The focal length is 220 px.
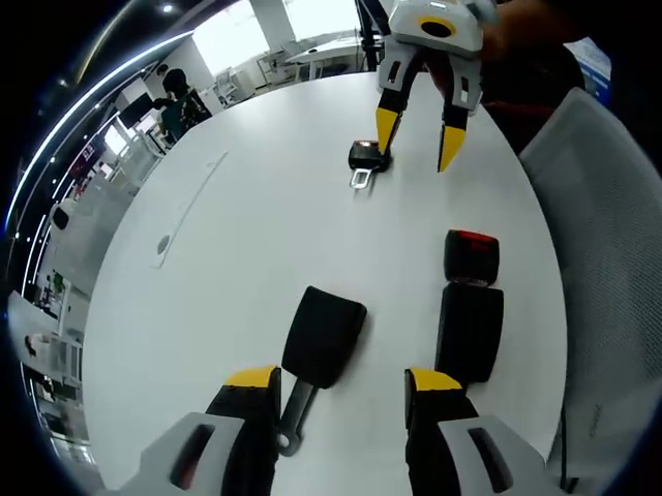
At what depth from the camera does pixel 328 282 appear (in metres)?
0.203

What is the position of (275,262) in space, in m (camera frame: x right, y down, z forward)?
(-0.068, 0.000, 0.225)

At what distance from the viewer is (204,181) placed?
34.6 centimetres

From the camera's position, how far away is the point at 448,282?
7.06 inches

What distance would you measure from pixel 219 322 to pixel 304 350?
0.119 m

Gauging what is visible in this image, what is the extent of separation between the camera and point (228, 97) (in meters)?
2.731

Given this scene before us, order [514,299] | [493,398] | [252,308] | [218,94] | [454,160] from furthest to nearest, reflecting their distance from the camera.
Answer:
[218,94], [454,160], [252,308], [514,299], [493,398]

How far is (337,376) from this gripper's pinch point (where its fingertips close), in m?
0.059

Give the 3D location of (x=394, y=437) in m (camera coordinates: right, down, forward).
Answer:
(0.044, 0.142, 0.131)

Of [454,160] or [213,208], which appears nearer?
[454,160]

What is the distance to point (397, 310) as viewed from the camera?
0.179 meters

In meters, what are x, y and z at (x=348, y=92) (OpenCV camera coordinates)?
(0.019, -0.405, 0.404)

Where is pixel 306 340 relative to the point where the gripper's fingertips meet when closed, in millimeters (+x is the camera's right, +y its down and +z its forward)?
(-28, -1, 38)

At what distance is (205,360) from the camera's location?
0.191m

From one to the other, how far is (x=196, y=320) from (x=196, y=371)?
0.062 m

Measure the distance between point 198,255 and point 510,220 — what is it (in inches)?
15.68

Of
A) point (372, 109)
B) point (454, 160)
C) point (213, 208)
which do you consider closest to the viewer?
point (454, 160)

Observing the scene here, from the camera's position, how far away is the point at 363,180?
0.250m

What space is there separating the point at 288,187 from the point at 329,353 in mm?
218

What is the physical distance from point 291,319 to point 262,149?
12.34 inches

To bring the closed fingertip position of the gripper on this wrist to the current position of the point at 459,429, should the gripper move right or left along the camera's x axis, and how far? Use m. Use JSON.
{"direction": "right", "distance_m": 0.034}

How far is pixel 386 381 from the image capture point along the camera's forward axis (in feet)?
0.509

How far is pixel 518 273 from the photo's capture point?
0.164m

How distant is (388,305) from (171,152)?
0.905 metres

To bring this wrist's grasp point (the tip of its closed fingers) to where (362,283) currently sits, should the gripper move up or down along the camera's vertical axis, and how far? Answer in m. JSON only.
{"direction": "up", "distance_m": 0.040}

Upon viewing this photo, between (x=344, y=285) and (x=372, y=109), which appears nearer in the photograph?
(x=344, y=285)

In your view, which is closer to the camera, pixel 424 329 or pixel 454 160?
pixel 424 329
